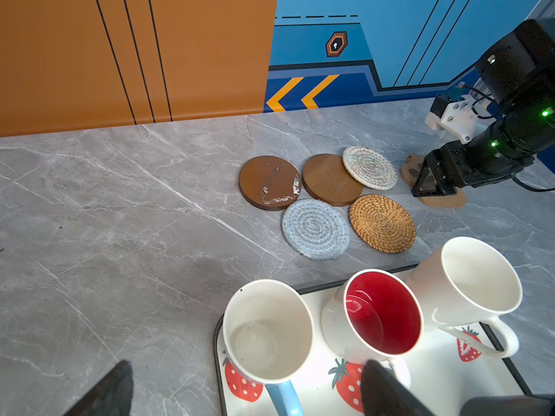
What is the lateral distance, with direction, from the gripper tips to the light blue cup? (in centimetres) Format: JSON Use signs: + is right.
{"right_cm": 2.7}
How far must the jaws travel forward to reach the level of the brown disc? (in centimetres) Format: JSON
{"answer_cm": 38.7}
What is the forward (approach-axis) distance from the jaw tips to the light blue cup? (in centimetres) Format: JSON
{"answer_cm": 17.0}
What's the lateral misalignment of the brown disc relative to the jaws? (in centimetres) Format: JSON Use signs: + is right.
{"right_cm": 15.1}
